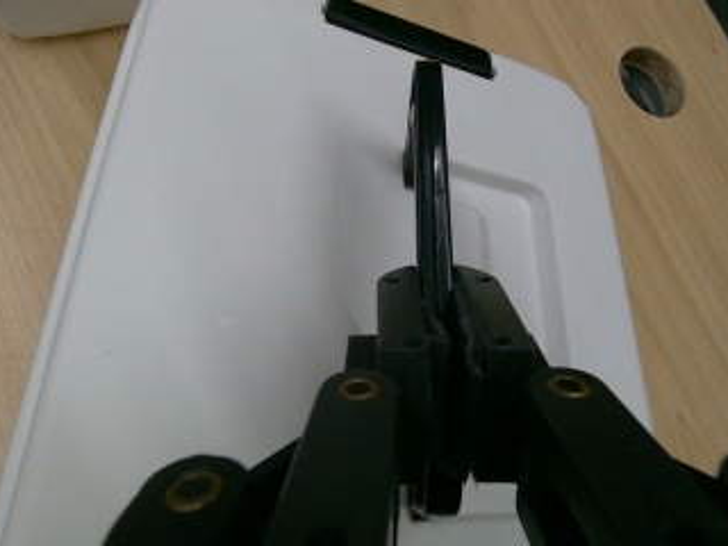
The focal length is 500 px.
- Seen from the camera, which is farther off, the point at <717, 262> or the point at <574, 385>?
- the point at <717, 262>
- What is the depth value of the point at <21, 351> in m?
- around 0.188 m
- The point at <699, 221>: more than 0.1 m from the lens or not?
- yes
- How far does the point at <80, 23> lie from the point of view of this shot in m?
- around 0.211 m
